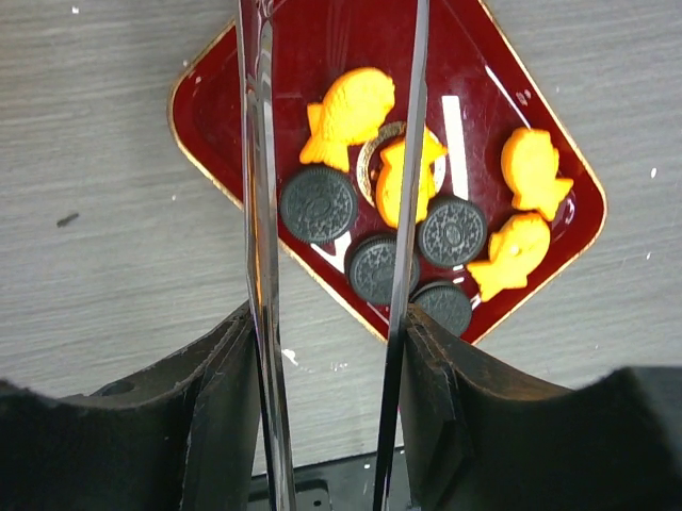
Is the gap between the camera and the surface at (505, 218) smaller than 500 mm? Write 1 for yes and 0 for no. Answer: 1
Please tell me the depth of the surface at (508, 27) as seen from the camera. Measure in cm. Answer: 24.0 cm
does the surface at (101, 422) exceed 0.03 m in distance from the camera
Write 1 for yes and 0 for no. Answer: 1
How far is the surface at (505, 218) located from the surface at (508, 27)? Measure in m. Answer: 0.114 m
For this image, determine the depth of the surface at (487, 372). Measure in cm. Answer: 8.1 cm
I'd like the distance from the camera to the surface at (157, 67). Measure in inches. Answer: 8.7 in
